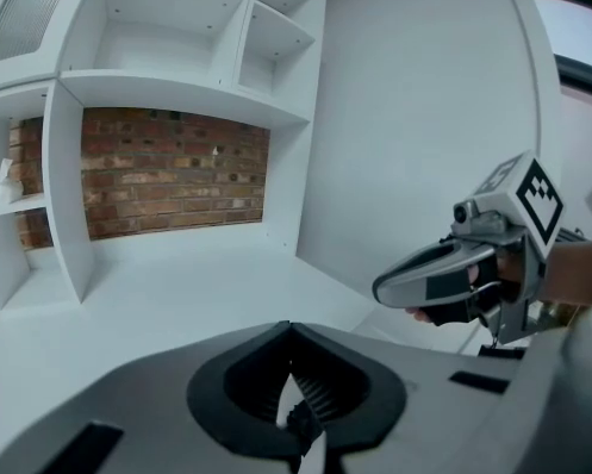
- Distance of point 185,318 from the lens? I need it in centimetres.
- Point 185,318 sits about 34.7 centimetres away.
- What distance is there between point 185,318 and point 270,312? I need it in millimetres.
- Straight line: 203 millimetres.
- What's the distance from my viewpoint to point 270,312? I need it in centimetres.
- Approximately 42.3 centimetres.
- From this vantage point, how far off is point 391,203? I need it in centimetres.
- 74.0 centimetres, roughly.
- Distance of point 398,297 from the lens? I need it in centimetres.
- Point 398,297 sits about 13.5 centimetres away.
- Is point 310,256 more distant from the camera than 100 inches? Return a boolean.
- false
